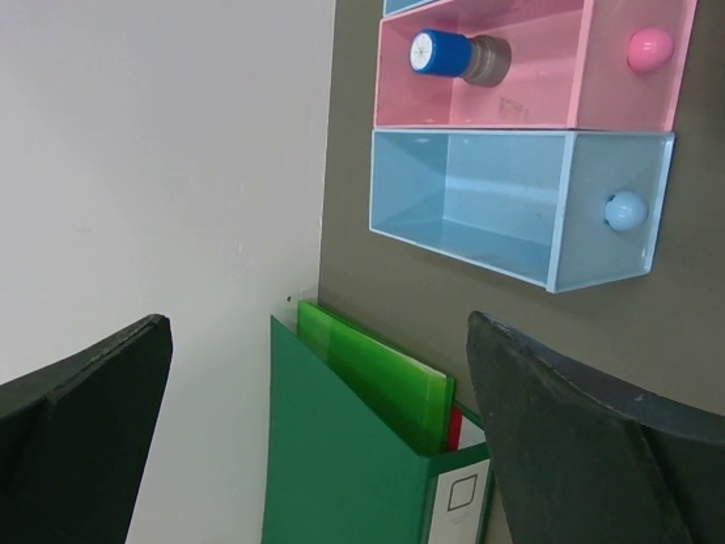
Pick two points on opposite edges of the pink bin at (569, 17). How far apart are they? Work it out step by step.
True span ~ 18.2 cm
Edges: (379, 35), (688, 39)
Apparent span = sqrt((688 - 379)**2 + (39 - 35)**2) = 309 px
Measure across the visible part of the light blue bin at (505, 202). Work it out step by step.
True span ~ 18.1 cm
Edges: (370, 206), (659, 214)
Apparent span = sqrt((659 - 370)**2 + (214 - 206)**2) = 289 px
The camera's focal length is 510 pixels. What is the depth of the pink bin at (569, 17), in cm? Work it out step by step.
Distance = focal length * true span / apparent span = 510 * 18.2 / 309 = 30.0 cm
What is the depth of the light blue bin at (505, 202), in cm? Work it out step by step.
Distance = focal length * true span / apparent span = 510 * 18.1 / 289 = 31.9 cm
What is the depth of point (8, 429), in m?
0.074
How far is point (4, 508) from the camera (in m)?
0.073
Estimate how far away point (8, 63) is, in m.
0.430
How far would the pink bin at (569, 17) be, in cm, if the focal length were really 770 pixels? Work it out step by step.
Distance = focal length * true span / apparent span = 770 * 18.2 / 309 = 45.4 cm
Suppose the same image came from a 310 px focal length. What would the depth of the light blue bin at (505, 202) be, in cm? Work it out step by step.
Distance = focal length * true span / apparent span = 310 * 18.1 / 289 = 19.4 cm
